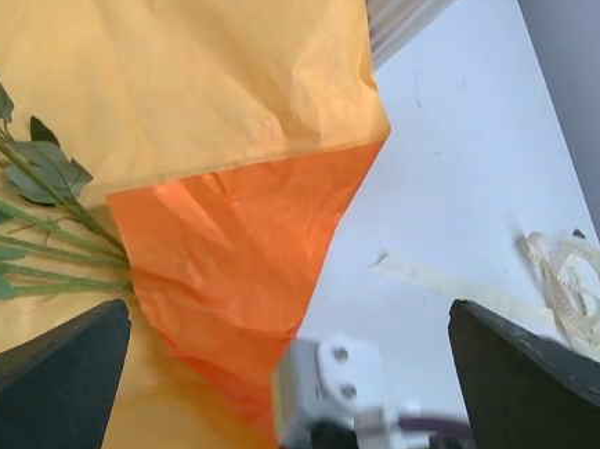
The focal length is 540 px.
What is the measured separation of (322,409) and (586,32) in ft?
2.81

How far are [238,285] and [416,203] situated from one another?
0.29 metres

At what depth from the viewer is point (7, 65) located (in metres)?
0.45

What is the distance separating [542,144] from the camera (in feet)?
2.63

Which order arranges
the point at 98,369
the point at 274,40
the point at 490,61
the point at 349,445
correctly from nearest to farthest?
1. the point at 98,369
2. the point at 349,445
3. the point at 274,40
4. the point at 490,61

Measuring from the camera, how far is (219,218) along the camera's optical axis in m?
0.43

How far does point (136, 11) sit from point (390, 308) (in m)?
0.39

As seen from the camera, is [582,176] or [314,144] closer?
[314,144]

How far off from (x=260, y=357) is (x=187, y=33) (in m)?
0.33

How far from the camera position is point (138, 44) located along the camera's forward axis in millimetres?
519

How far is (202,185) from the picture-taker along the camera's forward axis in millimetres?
439

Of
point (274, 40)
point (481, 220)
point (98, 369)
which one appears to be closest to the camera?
point (98, 369)

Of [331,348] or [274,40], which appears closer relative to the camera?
[331,348]

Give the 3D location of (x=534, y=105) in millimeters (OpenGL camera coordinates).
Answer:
(351, 177, -821)

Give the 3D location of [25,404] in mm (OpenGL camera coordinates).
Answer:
(-47, -31, -91)

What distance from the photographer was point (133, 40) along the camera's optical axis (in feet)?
1.70

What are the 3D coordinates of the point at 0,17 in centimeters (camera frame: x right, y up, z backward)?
(-25.3, 17.5, -45.9)

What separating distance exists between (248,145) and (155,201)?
157 mm

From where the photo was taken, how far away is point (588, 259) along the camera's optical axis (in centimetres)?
77.0

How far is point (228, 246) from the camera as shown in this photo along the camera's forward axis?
430mm

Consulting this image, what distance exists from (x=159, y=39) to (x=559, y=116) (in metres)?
0.66

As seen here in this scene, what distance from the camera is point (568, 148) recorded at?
2.862 ft

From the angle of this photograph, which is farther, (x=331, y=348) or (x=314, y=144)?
(x=314, y=144)
